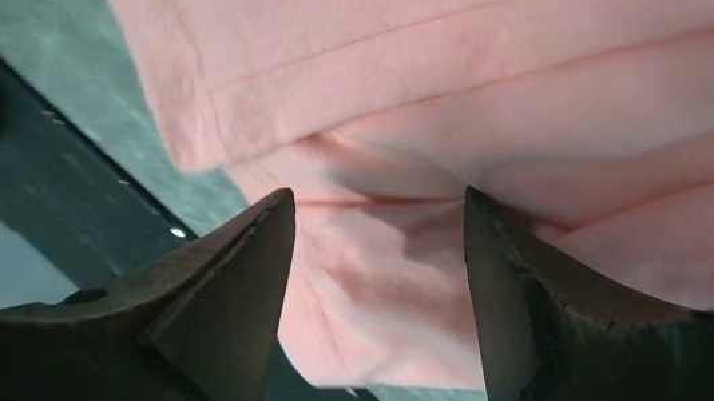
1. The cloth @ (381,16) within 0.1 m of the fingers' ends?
yes
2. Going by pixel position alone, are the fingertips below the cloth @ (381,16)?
yes
